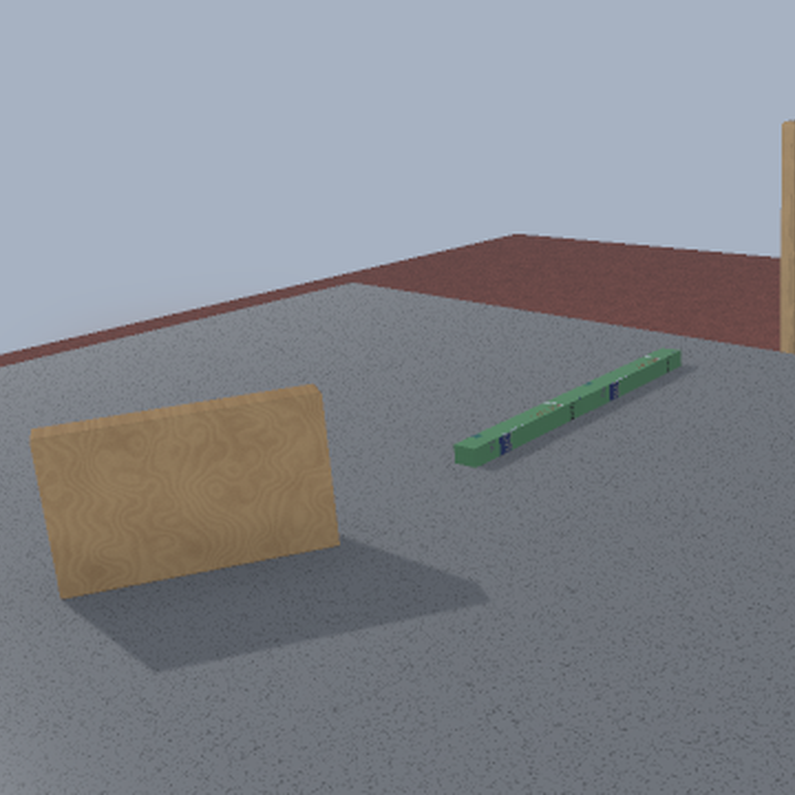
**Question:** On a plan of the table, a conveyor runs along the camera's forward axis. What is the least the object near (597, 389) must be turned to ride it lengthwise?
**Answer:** 45 degrees

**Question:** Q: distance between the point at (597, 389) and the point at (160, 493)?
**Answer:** 324 mm

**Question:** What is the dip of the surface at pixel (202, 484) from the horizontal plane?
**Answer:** 90 degrees

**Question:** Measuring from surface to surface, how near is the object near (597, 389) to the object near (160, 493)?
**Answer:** 111 mm

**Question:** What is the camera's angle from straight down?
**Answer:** 73 degrees

